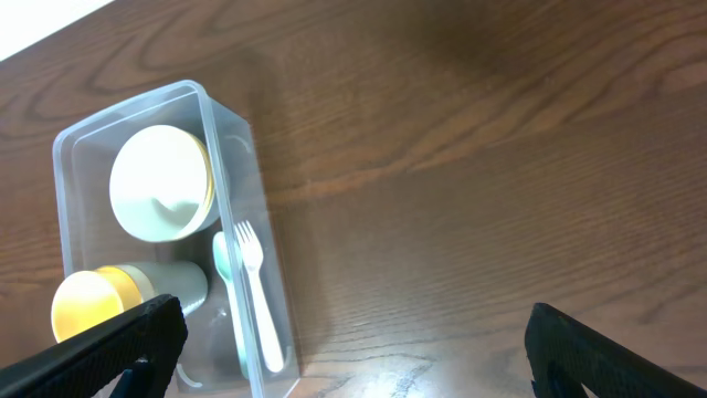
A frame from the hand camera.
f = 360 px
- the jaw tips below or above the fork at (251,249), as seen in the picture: Below.
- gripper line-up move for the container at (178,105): 16.3 cm left and 1.1 cm up.
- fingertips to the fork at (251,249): 31.6 cm.
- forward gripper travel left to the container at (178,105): 26.6 cm.
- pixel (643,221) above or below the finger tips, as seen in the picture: Above.
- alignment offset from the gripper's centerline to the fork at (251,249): 11.0 cm left and 14.2 cm down.
